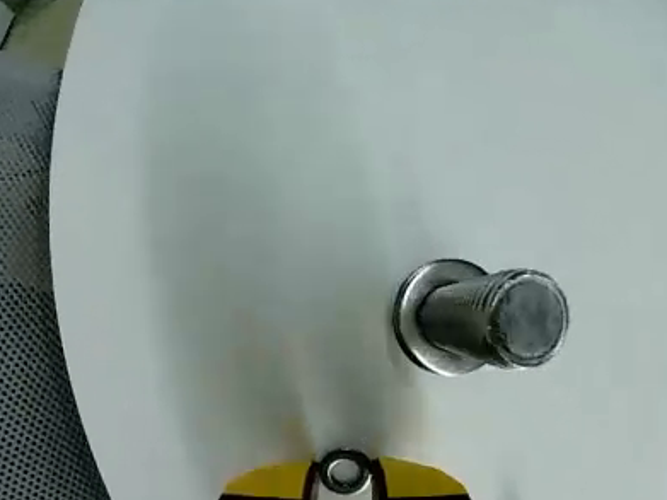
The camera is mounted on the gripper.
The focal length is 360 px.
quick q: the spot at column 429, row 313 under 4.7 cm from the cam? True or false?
false

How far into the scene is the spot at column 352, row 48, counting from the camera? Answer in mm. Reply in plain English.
Along the camera's viewing axis, the spot at column 352, row 48 is 141 mm out.

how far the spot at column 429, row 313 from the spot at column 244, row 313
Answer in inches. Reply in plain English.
Taking depth into account, the spot at column 429, row 313 and the spot at column 244, row 313 are 2.5 in apart.

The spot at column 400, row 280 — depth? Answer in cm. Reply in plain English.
From the viewpoint of this photo, the spot at column 400, row 280 is 12.3 cm away.

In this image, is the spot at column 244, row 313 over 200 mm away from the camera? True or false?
false

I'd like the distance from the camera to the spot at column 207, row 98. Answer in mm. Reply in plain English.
The camera sees the spot at column 207, row 98 at a depth of 138 mm.

